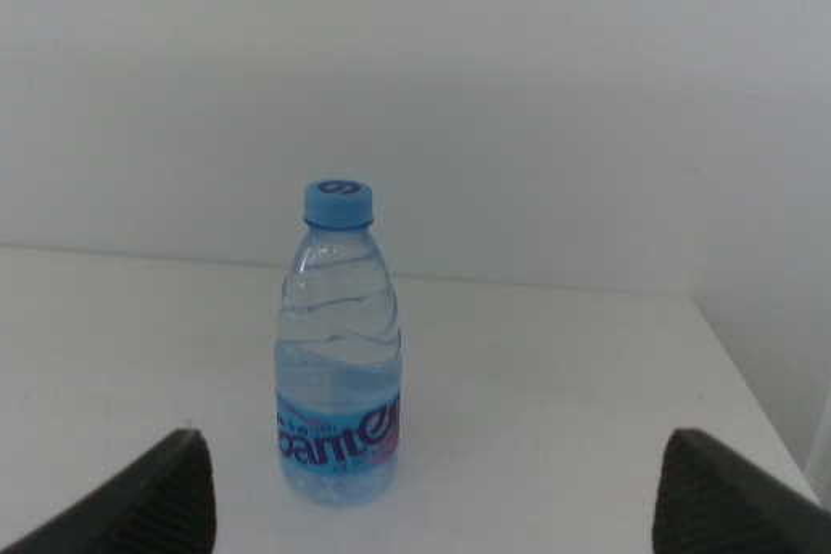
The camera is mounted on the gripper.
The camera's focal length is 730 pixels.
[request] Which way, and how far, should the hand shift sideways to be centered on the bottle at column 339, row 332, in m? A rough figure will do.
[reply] Best guess: 0.03 meters to the left.
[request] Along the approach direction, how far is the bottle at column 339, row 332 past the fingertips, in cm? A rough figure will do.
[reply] Approx. 21 centimeters.
